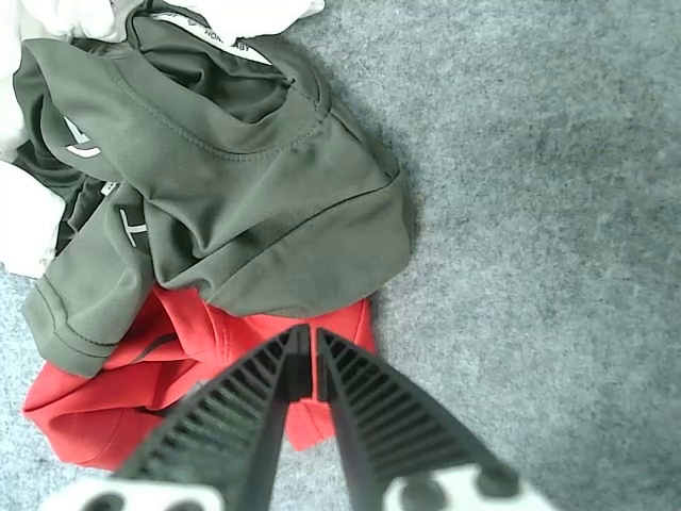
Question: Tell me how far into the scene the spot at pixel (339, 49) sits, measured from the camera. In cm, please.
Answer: Its depth is about 26.5 centimeters.

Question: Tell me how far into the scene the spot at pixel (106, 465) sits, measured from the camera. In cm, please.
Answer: Its depth is about 24.1 centimeters.

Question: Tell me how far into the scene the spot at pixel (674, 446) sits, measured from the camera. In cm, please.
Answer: Its depth is about 24.0 centimeters.

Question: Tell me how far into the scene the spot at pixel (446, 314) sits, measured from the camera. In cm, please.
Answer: Its depth is about 25.9 centimeters.

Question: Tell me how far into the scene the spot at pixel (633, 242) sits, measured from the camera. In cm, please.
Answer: Its depth is about 24.0 centimeters.

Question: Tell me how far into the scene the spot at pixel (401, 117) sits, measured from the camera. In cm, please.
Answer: Its depth is about 25.9 centimeters.

